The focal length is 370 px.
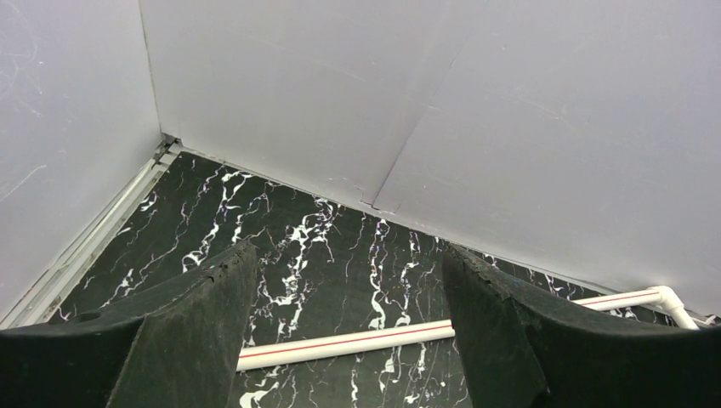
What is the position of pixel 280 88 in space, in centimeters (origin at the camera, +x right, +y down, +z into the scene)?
(-10.7, -17.3, 53.3)

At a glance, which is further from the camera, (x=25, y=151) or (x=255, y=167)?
(x=255, y=167)

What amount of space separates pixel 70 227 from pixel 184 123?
0.758 ft

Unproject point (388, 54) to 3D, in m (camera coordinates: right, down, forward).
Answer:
(0.044, -0.195, 0.467)

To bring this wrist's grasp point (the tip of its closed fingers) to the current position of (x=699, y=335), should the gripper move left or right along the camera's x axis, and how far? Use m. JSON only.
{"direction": "right", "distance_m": 0.042}

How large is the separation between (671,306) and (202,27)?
3.081 feet

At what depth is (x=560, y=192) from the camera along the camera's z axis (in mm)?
576

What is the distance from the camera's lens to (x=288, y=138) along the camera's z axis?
595 millimetres

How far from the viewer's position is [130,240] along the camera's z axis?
50.8cm

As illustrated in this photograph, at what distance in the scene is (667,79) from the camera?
42.8 centimetres

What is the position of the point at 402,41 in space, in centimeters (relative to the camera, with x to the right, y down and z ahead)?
(6.0, -20.5, 45.0)

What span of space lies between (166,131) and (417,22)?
463mm

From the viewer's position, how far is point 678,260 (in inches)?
25.37

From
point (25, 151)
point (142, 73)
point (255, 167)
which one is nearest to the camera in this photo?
point (25, 151)

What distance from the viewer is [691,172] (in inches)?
20.15

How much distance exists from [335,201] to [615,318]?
0.590 metres

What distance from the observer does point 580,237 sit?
640 millimetres

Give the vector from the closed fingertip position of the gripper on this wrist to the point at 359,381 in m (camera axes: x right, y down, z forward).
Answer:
(0.009, 0.209, 0.329)

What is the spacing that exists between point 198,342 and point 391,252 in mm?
540

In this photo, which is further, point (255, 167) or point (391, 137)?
point (255, 167)

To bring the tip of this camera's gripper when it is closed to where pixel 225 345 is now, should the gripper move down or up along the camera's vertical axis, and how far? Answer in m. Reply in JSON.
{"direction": "down", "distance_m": 0.025}

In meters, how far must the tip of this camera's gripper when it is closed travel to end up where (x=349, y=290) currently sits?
0.421

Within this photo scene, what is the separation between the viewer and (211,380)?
10.3 centimetres

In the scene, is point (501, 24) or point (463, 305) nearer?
point (463, 305)

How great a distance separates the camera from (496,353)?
9.3 centimetres

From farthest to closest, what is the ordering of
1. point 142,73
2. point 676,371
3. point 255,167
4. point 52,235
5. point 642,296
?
point 642,296, point 255,167, point 142,73, point 52,235, point 676,371

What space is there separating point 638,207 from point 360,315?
1.540ft
